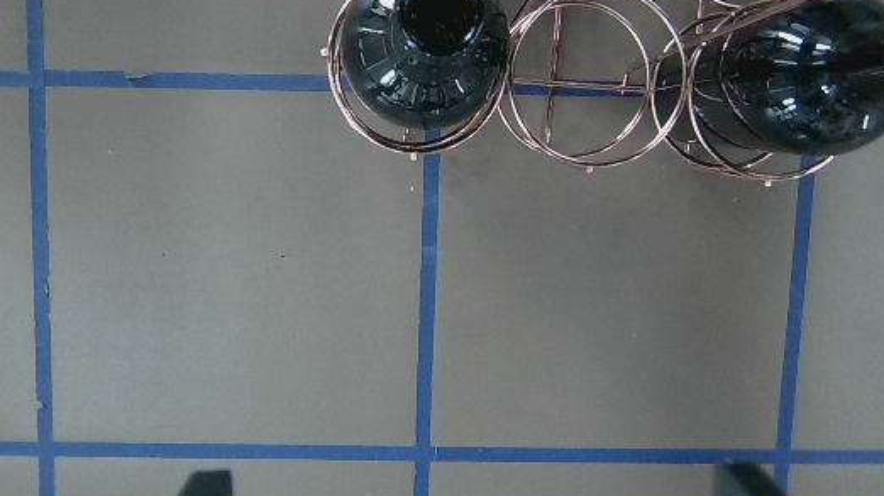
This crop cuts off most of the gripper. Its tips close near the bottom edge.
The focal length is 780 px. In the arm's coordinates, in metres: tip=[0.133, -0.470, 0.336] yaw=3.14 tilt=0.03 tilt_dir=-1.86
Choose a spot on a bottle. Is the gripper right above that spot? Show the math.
Bottle: pixel (424, 24)
Spot straight below the gripper: (425, 252)
Gap right in the image ≈ -0.005 m
Gap up in the image ≈ 0.104 m
Image right, in the arm's axes = (cos(yaw), sin(yaw)) = (cos(3.14), sin(3.14)) = (-1.000, 0.002)
Image up, in the arm's axes = (-sin(yaw), cos(yaw)) = (-0.002, -1.000)
Move = gap right × image right + gap up × image up = -0.005 × (-1.000, 0.002) + 0.104 × (-0.002, -1.000) = (0.005, -0.104) m
Target = tip + move = (0.133, -0.470) + (0.005, -0.104) = (0.138, -0.574) m
Distance to move = √(0.005² + (-0.104)²) = 0.104 m
Lined up (within 0.02 m)? 0.104 ≥ 0.02, so no
